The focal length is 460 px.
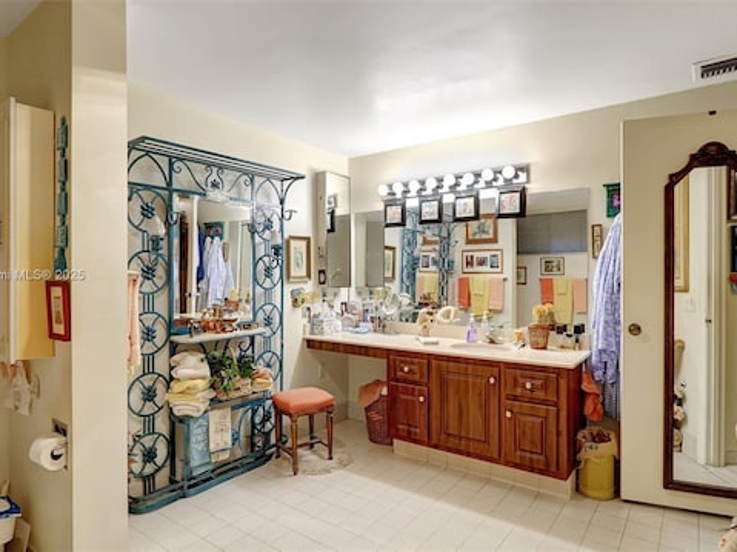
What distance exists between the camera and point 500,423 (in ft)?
9.64

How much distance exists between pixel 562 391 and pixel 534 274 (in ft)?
3.12

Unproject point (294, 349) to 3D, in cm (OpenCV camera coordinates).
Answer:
(-62, 62, 386)

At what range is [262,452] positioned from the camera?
11.1 ft

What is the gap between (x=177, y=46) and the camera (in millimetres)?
2331

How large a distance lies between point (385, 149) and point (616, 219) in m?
2.07

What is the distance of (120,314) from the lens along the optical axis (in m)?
1.96

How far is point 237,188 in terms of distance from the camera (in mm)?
3370

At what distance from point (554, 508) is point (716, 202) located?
195cm

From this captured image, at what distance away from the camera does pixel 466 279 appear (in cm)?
365

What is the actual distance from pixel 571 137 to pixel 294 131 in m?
2.09

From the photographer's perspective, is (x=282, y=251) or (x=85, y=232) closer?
(x=85, y=232)

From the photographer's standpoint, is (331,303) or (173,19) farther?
(331,303)

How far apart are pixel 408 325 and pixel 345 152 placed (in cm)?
171

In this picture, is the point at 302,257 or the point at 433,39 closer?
the point at 433,39

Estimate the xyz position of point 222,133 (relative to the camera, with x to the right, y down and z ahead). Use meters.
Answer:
(-1.06, -1.04, 3.33)

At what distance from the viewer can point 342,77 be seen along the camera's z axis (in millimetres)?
2663

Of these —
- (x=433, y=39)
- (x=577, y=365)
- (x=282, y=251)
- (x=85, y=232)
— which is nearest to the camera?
(x=85, y=232)

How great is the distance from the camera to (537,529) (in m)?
2.43

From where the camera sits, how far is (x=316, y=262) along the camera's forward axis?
13.4 ft

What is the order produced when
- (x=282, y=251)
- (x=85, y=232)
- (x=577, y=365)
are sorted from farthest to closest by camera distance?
(x=282, y=251) > (x=577, y=365) > (x=85, y=232)

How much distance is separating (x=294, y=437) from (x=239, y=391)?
496 mm

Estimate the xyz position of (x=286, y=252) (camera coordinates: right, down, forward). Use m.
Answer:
(-0.68, -0.19, 3.81)
